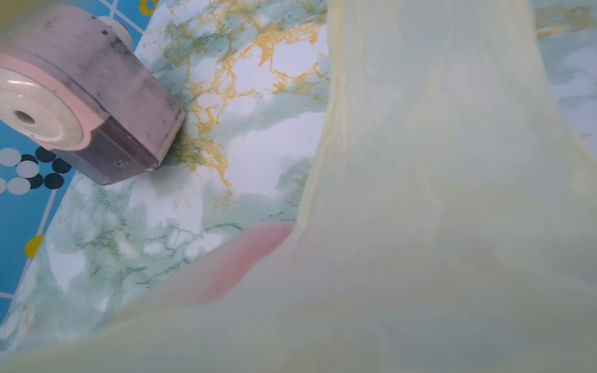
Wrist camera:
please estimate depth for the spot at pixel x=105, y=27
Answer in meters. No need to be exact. 0.18 meters.
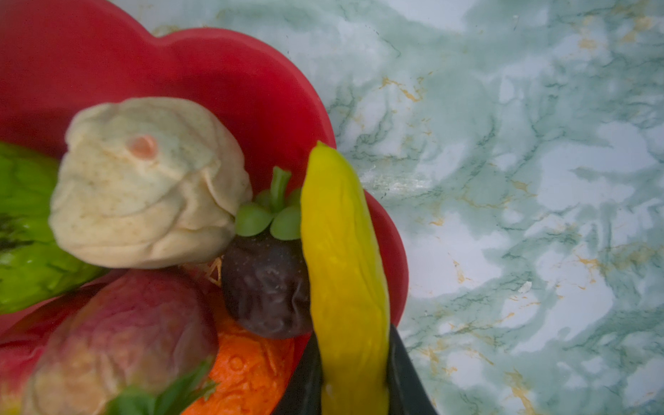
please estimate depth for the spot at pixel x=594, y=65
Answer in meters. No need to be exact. 0.14 meters.
